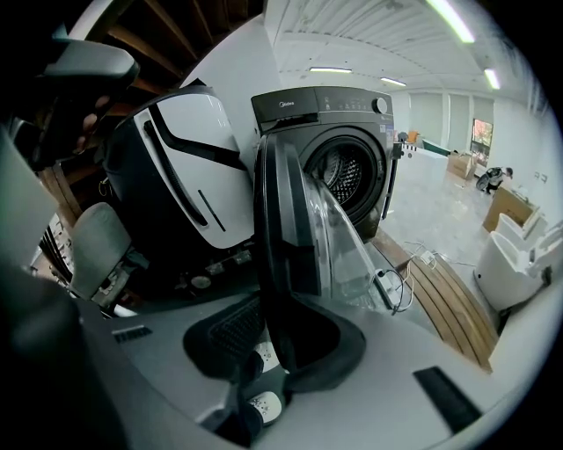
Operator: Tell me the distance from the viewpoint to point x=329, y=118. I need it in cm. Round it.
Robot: 35 cm.
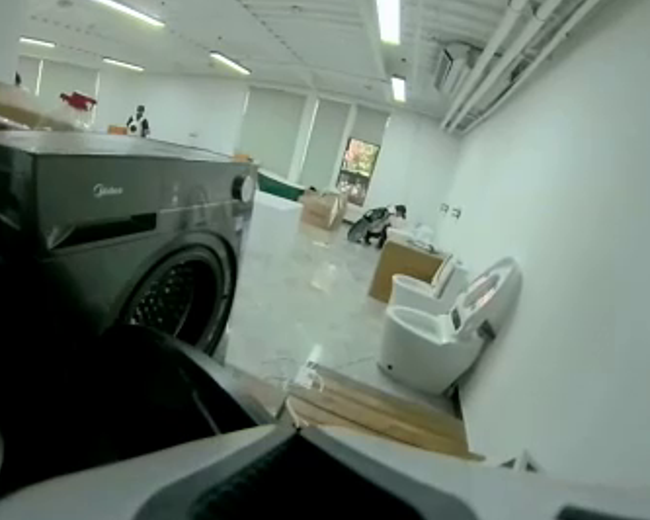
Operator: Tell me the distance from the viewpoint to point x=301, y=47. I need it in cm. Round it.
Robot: 395 cm.
